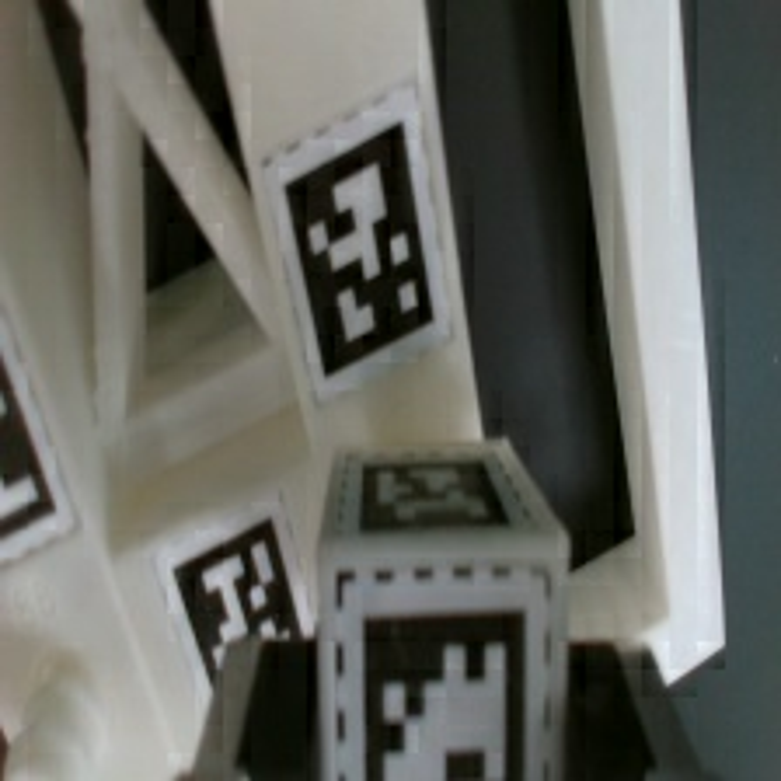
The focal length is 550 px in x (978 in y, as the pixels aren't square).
Measured across, the square tag near (353, 214) comes to 24 mm.
In this image, the depth of the square tag near (353, 214) is roughly 88 mm.
